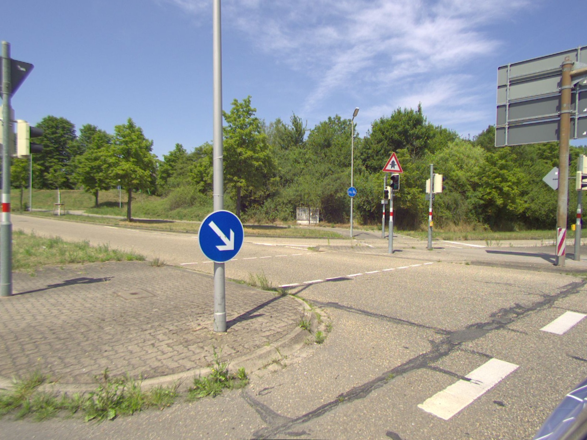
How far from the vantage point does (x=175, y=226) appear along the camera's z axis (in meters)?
27.5

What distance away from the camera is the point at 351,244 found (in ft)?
58.8

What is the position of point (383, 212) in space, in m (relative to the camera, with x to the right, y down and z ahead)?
(8.23, -0.64, 33.42)

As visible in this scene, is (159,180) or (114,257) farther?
(159,180)

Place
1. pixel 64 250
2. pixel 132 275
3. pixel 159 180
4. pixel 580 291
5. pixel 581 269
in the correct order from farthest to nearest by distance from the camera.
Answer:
pixel 159 180 > pixel 64 250 > pixel 581 269 > pixel 132 275 > pixel 580 291

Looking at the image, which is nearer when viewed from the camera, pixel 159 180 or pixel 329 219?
pixel 329 219

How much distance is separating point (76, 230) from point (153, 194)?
126 ft

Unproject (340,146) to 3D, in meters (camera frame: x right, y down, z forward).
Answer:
(4.79, -7.29, 37.28)

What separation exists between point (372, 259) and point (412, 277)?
11.8ft

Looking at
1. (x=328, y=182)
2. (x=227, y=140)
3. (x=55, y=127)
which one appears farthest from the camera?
(x=55, y=127)

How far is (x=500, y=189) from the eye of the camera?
31.9m

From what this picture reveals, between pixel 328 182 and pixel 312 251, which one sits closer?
pixel 312 251

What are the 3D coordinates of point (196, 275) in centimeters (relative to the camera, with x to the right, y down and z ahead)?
(-230, 126, 862)

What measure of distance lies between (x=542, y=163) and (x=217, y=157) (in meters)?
31.5

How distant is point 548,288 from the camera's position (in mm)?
7629

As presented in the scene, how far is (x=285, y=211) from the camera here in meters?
33.6

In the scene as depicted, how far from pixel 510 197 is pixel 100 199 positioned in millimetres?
51667

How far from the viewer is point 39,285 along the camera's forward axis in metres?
7.15

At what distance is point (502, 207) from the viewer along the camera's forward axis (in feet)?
113

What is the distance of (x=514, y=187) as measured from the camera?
32.0 metres

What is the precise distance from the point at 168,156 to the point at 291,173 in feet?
93.8

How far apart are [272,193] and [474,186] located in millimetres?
19659

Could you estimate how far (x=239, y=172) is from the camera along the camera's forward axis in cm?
2595
